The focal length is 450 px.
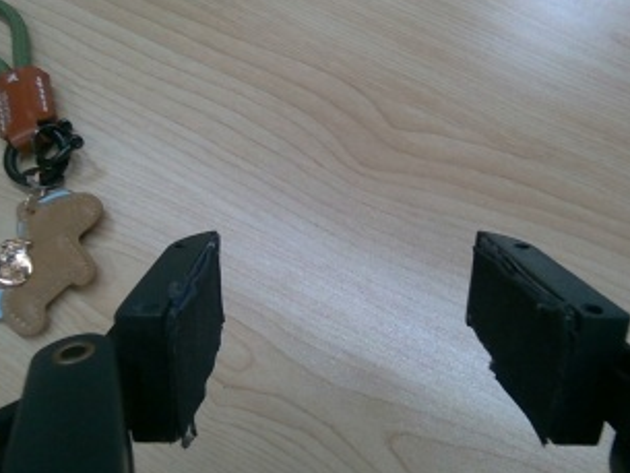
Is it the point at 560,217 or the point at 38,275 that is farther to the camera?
the point at 560,217

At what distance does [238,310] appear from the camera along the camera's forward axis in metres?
0.169

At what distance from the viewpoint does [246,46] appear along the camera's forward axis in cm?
22.0

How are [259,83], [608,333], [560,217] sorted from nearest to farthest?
[608,333] → [560,217] → [259,83]

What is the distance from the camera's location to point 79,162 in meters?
0.192

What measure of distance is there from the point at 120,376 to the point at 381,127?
0.537 feet

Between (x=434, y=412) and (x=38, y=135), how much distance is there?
0.622 feet

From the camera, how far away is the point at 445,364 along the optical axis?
163mm

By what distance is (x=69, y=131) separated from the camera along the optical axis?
192 mm

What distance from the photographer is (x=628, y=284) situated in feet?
0.581

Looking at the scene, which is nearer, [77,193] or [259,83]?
[77,193]

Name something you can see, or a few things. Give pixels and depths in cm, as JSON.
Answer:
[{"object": "tan gingerbread-man charm", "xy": [48, 259], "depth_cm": 16.9}, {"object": "orange-brown tag", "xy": [21, 96], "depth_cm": 19.0}]

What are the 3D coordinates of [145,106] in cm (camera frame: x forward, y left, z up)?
(20.5, 7.8, 6.0)

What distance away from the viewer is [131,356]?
0.067m

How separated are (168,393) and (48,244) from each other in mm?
133

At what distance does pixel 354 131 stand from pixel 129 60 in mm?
115

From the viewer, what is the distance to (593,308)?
69mm

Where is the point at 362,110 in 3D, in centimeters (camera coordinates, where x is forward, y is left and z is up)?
(20.6, -2.2, 5.8)
